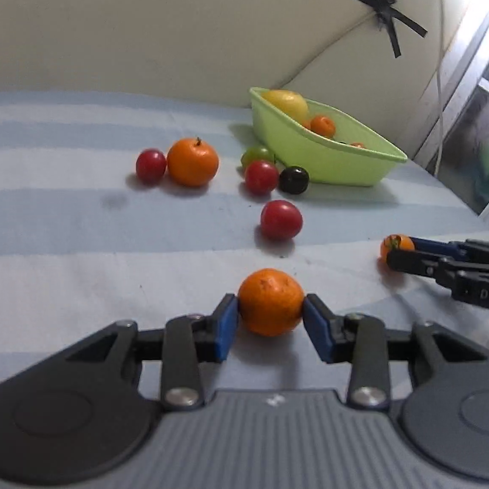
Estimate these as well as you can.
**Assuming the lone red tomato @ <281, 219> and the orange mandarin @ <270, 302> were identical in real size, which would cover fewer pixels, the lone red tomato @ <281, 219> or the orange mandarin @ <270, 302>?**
the lone red tomato

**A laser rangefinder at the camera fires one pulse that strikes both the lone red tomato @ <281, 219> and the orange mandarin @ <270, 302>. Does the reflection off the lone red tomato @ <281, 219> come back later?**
yes

